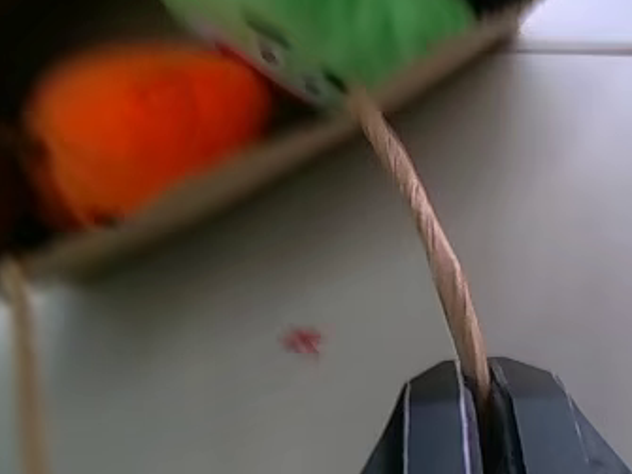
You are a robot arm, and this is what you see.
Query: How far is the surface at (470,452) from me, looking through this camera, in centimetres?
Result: 7.1 centimetres
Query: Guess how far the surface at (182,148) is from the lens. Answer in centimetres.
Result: 21.6 centimetres
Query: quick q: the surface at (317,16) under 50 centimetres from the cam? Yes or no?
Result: yes
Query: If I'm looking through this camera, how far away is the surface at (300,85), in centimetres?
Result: 22.0 centimetres
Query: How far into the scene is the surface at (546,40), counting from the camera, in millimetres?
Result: 243 millimetres
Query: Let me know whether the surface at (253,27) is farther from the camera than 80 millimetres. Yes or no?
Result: yes
